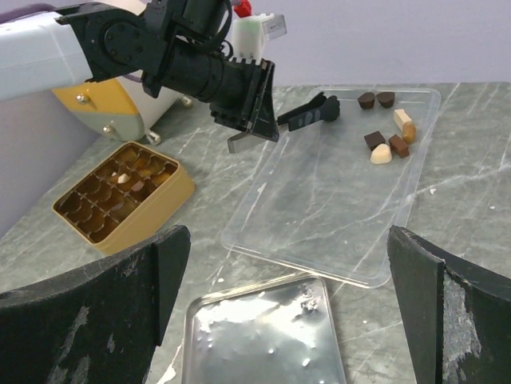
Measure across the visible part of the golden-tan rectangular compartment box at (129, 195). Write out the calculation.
Real size ≈ 18.3 cm
Edge pixels: (82, 236), (173, 159)
Apparent size = √((173 − 82)² + (236 − 159)²) = 119 px
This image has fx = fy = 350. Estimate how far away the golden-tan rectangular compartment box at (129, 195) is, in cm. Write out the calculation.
Depth = focal length × real size ÷ apparent size = 350 × 18.3 ÷ 119 = 53.8 cm
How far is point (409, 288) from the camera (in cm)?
11.8
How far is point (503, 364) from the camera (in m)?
0.065
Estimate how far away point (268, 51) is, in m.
0.705
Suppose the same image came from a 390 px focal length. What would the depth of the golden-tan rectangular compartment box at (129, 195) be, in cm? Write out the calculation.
Depth = focal length × real size ÷ apparent size = 390 × 18.3 ÷ 119 = 60.0 cm
